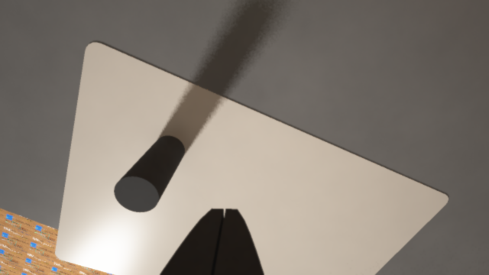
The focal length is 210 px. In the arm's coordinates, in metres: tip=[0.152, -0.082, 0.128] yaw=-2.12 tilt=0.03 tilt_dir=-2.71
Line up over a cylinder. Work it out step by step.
Cylinder: at (150, 176)
Spot straight below the gripper: (233, 132)
Gap right in the picture: about -0.052 m
Gap up in the picture: about -0.006 m
Picture right, in the arm's axes = (cos(yaw), sin(yaw)) = (cos(-2.12), sin(-2.12)) = (-0.522, -0.853)
Picture up, in the arm's axes = (-sin(yaw), cos(yaw)) = (0.853, -0.522)
Move = gap right * picture right + gap up * picture up = -0.052 * (-0.522, -0.853) + (-0.006) * (0.853, -0.522) = (0.022, 0.047) m
New position = tip + move = (0.152, -0.082) + (0.022, 0.047) = (0.174, -0.035) m
Distance to move = sqrt(0.022^2 + 0.047^2) = 0.052 m
Lined up before the move (within 0.02 m)? 0.052 >= 0.02, so no
